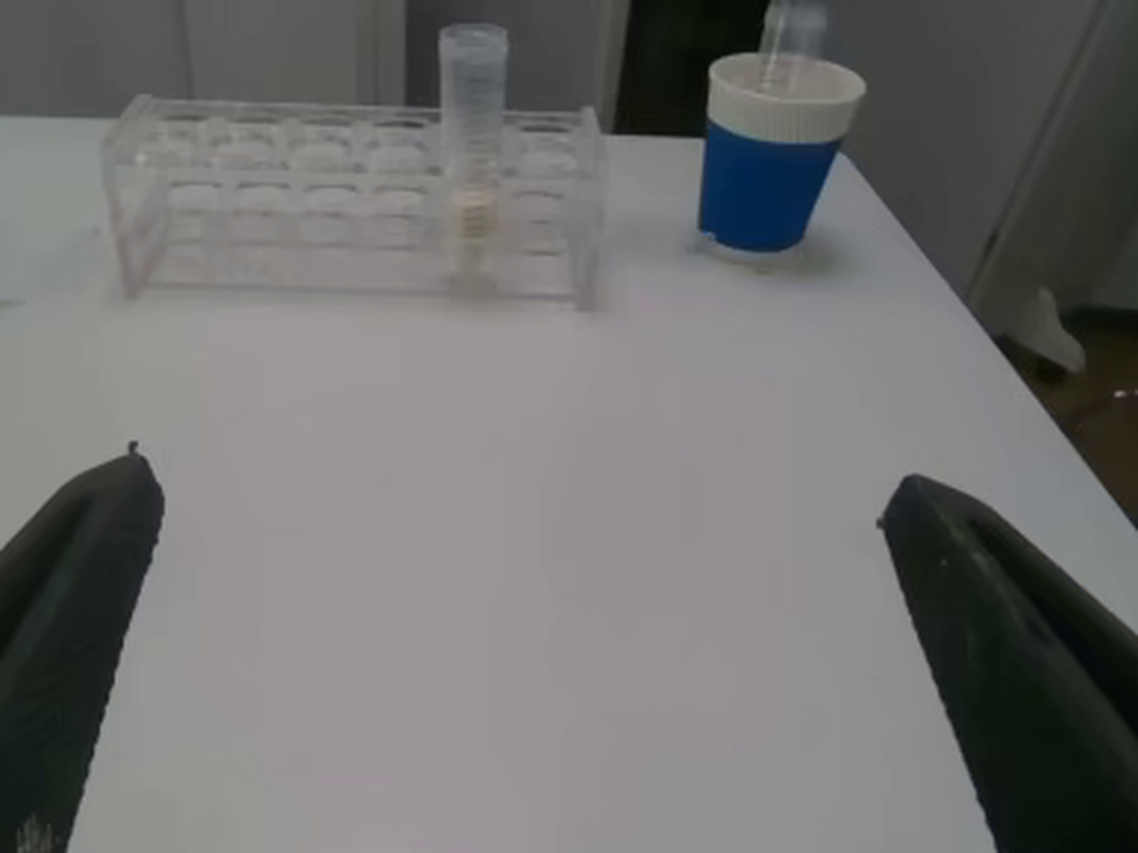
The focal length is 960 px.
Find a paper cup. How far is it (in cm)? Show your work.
Location: (774, 133)
Edges: (706, 155), (830, 164)
Apparent size = √((830 − 706)² + (164 − 155)²) = 124 px
Real size ≈ 6.2 cm
Depth = focal length × real size ÷ apparent size = 960 × 6.2 ÷ 124 = 48.0 cm
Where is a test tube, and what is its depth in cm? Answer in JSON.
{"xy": [480, 207], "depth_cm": 45.4}
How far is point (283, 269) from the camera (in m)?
0.48
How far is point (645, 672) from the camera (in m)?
0.31
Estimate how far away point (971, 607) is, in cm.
10.0
